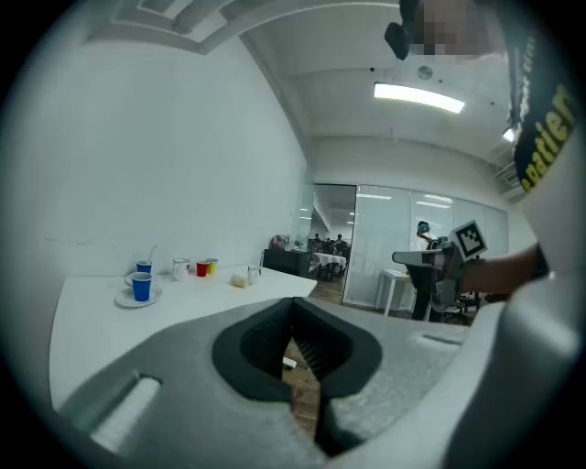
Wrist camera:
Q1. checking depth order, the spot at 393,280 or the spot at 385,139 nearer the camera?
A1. the spot at 393,280

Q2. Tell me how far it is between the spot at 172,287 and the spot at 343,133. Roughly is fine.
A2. 3.3 metres

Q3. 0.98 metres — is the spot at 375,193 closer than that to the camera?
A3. no

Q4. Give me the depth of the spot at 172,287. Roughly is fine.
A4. 0.4 metres

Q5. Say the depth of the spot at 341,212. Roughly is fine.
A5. 3.2 metres

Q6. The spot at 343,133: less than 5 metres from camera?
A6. yes

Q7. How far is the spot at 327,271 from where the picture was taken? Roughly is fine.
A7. 3.3 metres

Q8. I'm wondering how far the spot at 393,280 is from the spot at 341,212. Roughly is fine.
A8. 1.9 metres

